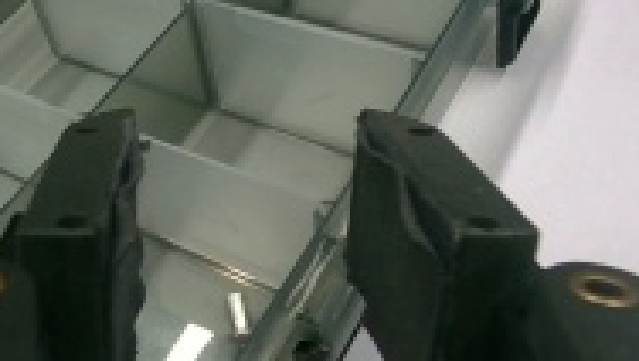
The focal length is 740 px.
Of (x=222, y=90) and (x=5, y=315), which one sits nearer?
(x=5, y=315)

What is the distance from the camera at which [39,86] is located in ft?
0.770

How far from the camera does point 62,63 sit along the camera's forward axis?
0.241 m

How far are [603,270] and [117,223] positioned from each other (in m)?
0.054

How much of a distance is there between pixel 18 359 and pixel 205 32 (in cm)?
14.8

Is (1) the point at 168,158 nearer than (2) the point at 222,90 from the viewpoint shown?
Yes

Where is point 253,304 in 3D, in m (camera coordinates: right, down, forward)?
(-0.017, 0.031, 0.181)

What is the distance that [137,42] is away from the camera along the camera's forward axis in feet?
0.713

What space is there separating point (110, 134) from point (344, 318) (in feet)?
0.227

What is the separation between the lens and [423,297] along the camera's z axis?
89 millimetres

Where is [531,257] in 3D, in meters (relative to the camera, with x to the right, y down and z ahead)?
(0.022, 0.008, 0.084)

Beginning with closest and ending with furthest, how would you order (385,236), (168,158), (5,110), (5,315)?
(5,315)
(385,236)
(168,158)
(5,110)

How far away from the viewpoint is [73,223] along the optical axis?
0.262 feet

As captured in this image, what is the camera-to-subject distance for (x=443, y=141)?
0.344 feet

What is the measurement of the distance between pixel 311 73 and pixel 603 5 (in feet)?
0.355

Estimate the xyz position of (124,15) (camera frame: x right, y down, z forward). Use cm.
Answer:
(-5.8, -4.9, 21.2)

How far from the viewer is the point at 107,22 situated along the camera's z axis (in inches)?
8.55

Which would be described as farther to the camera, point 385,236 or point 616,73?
point 616,73

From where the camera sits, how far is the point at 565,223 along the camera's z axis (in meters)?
0.196

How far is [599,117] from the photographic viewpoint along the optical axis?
218 mm

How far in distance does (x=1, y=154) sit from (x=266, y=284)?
3.46 inches

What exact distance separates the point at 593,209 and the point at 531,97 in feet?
0.135

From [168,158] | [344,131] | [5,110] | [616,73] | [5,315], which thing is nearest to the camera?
[5,315]
